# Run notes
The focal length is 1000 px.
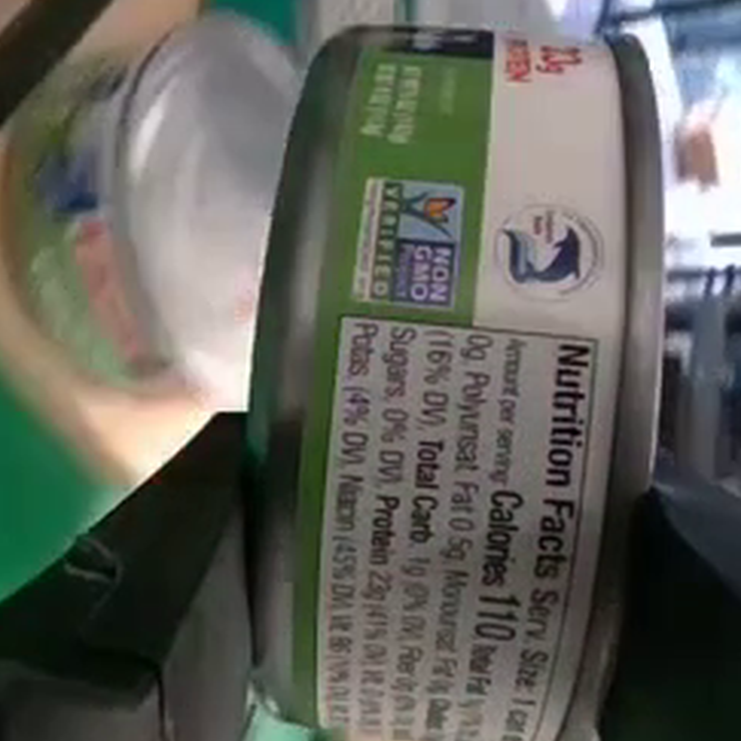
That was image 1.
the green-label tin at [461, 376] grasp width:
3.2 centimeters
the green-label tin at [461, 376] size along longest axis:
7.1 centimeters
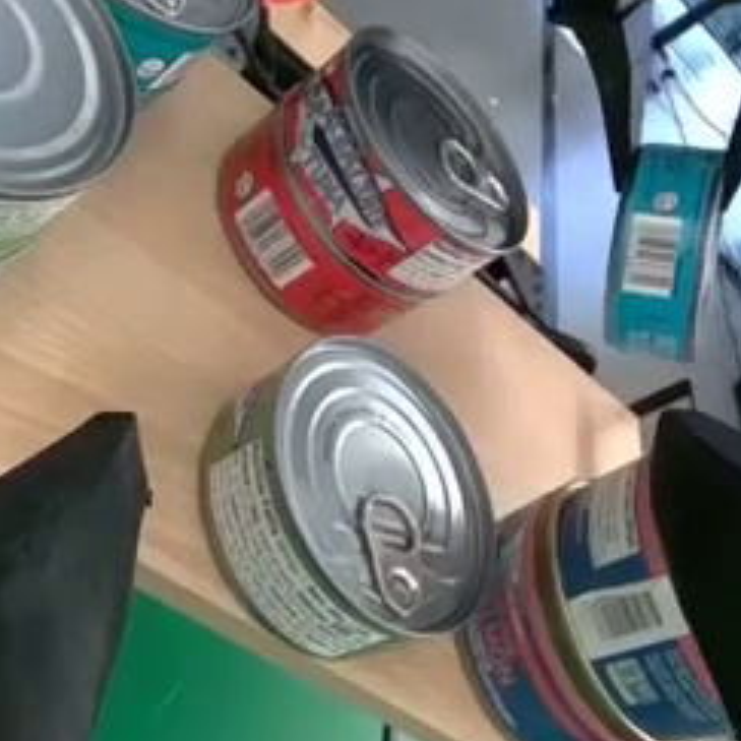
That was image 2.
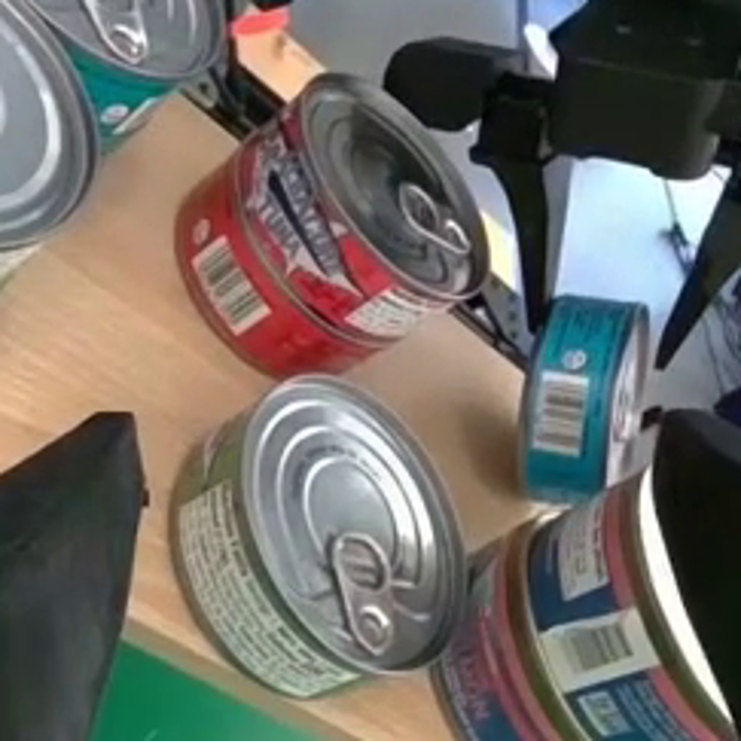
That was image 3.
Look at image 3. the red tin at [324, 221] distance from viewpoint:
29.4 centimeters
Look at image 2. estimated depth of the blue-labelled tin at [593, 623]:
27.6 centimeters
